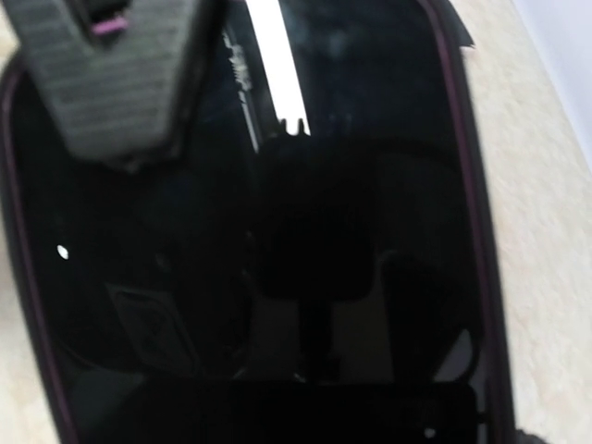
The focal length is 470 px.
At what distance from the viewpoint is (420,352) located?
0.075 meters

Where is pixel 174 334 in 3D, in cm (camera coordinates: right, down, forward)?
(-1.9, 1.8, 7.5)

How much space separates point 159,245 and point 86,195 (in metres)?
0.015

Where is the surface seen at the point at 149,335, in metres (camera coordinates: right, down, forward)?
(-0.024, 0.019, 0.075)

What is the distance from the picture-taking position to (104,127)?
6.7cm

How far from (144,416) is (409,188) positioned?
0.058m

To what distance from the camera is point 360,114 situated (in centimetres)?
7.6

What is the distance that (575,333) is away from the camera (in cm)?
37.5

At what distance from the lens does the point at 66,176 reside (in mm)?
75

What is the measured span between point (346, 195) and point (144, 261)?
1.37 inches

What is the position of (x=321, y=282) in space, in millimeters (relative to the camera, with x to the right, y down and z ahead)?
(5, 10, 76)

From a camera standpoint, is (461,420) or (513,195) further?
(513,195)

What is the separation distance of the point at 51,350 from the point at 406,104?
7.3 cm

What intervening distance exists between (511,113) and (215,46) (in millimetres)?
447

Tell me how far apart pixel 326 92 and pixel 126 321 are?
0.051 m

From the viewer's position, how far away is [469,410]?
0.074m

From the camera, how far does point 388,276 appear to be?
2.96 inches

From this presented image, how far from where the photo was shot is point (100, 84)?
6.5cm

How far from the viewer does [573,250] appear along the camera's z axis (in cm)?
41.5

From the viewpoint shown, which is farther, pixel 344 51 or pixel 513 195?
pixel 513 195
